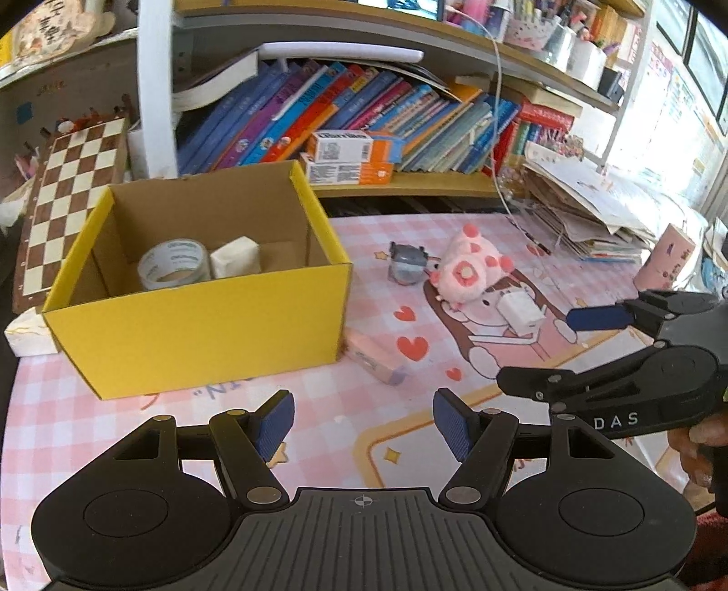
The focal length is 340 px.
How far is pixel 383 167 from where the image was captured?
1.681 feet

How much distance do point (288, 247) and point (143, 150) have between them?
0.276 meters

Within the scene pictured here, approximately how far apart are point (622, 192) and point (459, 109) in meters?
0.902

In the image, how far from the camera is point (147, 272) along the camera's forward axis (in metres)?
0.327

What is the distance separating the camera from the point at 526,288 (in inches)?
18.10

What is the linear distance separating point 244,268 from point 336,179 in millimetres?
229

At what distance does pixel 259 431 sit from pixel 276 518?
0.166 feet

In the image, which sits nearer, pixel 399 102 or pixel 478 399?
pixel 478 399

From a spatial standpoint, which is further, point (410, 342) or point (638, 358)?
point (410, 342)

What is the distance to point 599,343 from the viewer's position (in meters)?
0.404

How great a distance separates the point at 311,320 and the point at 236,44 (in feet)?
1.913

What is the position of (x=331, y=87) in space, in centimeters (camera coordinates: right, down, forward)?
(-5.2, -34.9, 43.7)

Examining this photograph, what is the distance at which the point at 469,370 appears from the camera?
33.9 centimetres

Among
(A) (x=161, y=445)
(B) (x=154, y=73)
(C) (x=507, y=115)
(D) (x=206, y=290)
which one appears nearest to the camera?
(A) (x=161, y=445)

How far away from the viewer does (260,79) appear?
0.392 metres

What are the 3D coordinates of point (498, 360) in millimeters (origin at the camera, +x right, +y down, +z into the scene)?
(148, 52, 354)

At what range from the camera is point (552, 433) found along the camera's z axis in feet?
0.263

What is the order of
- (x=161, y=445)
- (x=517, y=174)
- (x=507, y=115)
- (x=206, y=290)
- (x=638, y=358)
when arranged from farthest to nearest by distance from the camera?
(x=517, y=174) > (x=507, y=115) > (x=206, y=290) > (x=638, y=358) > (x=161, y=445)

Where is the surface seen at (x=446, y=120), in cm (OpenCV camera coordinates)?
(15.1, -35.9, 54.4)

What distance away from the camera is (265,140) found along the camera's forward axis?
1.511 ft

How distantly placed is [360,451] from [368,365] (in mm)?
83

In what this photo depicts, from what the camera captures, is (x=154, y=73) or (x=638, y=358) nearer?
(x=638, y=358)

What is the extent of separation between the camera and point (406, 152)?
1.819 ft
